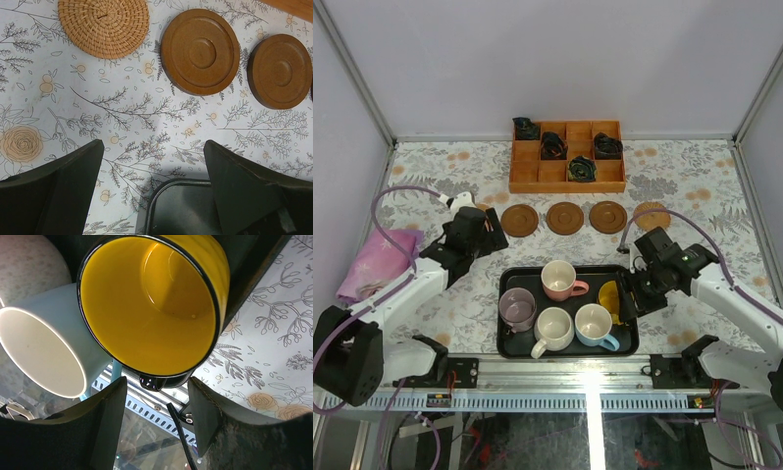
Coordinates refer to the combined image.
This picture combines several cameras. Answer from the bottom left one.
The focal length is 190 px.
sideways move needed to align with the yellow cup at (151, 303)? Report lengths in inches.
Left by 0.2 in
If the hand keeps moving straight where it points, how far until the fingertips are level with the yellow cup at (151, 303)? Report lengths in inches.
2.9 in
